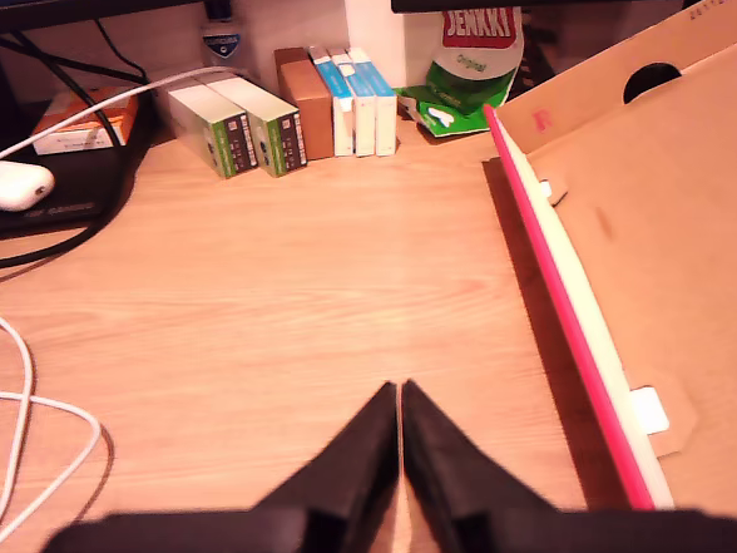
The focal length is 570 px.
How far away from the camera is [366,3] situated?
1.830ft

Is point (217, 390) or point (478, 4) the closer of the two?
point (217, 390)

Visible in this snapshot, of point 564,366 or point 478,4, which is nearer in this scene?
point 564,366

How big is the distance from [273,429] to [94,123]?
1.190ft

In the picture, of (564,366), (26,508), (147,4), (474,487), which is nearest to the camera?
(474,487)

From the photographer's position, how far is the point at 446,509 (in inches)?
3.10

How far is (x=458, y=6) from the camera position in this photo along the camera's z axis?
0.450 meters

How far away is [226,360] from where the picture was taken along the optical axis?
0.311 meters

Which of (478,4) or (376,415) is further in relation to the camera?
(478,4)

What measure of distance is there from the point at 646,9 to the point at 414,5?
0.275 m

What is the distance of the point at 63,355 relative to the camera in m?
0.324

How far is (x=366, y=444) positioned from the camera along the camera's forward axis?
99mm

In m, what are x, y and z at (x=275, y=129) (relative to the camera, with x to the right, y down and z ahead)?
(-0.074, -0.116, 0.451)

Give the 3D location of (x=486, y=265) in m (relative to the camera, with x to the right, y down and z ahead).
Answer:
(0.076, -0.007, 0.360)

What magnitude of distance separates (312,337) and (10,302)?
0.656 ft

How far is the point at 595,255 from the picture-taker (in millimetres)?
317

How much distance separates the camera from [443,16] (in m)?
0.554

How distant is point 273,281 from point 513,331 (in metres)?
0.153

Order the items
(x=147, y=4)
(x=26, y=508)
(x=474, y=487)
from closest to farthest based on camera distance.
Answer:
(x=474, y=487) → (x=26, y=508) → (x=147, y=4)

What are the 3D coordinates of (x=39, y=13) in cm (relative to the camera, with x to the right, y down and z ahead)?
(-23.2, -18.6, 40.9)

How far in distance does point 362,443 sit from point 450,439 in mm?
15

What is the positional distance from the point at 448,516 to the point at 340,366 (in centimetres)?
22.5

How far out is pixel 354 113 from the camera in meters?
0.477
